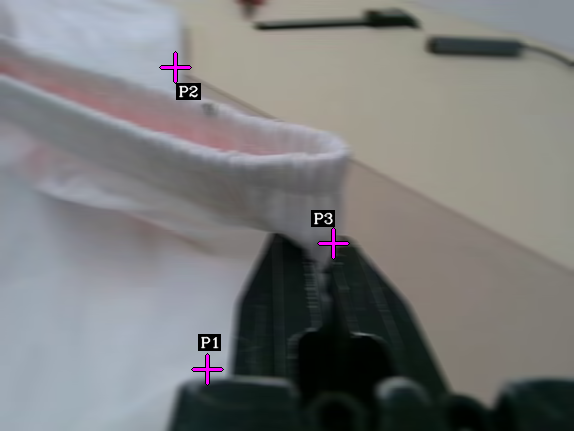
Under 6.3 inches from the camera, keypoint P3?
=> Yes.
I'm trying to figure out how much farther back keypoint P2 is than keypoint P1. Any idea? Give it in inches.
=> ~8.1 inches.
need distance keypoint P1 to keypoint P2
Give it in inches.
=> ~12.4 inches.
